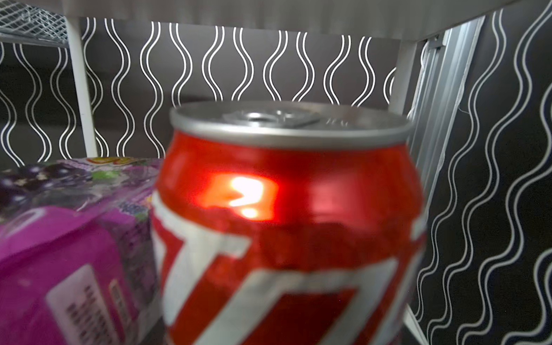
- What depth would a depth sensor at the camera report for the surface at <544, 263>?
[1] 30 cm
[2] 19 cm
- 2
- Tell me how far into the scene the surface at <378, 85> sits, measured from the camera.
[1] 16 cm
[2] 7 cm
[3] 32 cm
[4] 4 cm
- 3
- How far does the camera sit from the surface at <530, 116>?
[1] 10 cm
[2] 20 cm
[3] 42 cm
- 2
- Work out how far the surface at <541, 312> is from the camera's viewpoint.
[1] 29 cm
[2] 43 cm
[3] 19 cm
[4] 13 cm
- 3
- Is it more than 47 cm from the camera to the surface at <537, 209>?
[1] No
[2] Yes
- 1
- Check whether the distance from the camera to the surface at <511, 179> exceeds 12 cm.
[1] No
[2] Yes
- 2
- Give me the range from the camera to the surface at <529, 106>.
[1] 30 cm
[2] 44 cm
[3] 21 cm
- 3
